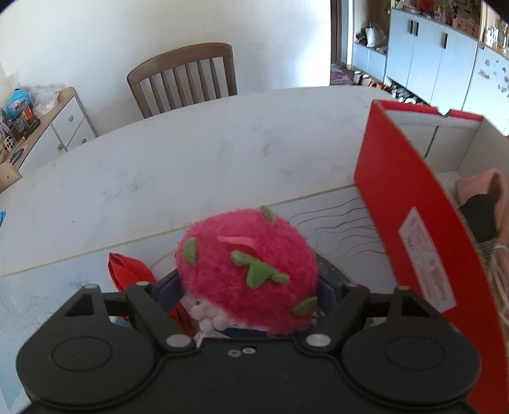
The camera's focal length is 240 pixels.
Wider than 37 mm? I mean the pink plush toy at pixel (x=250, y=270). yes
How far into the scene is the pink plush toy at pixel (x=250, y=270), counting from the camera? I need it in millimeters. 111 mm from the camera.
